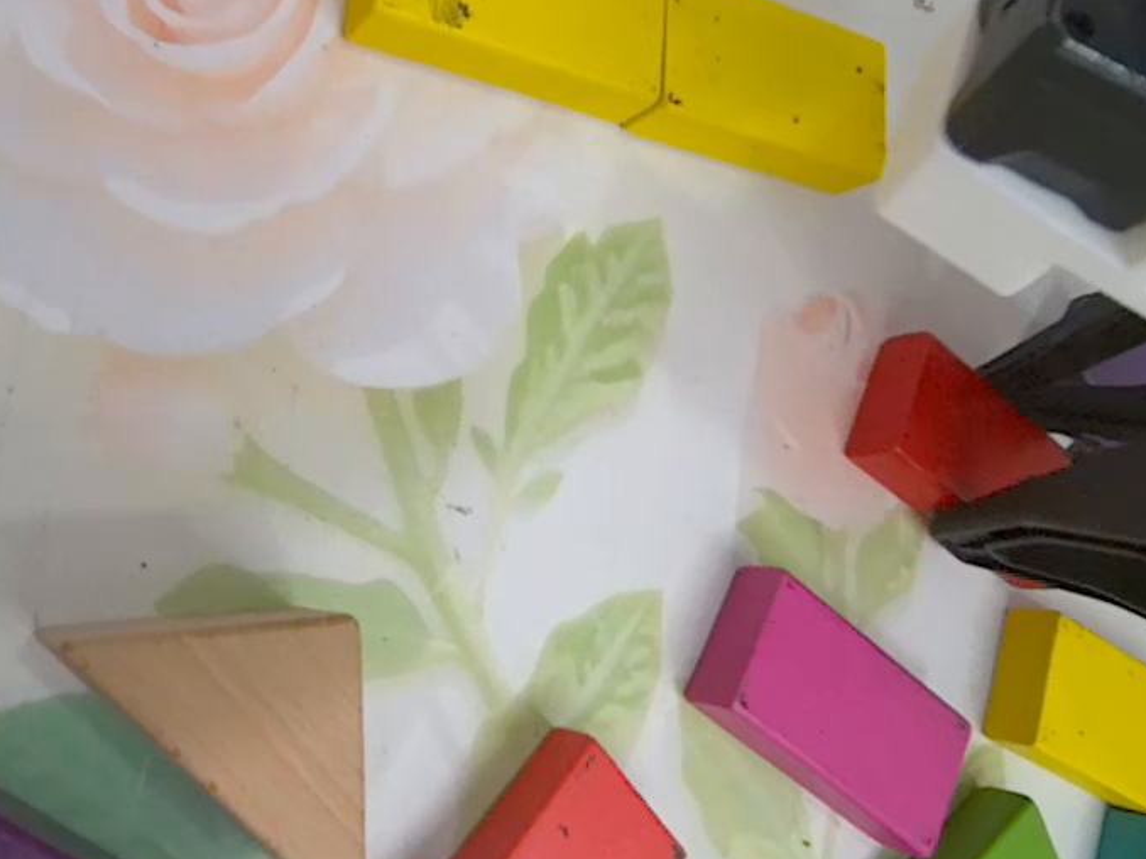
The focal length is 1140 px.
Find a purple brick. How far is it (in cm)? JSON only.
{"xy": [802, 687], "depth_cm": 22.2}
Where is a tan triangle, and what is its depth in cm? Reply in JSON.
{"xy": [249, 687], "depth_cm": 15.7}
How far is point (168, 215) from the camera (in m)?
0.188
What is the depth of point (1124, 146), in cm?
14.7
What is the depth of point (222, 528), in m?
0.187
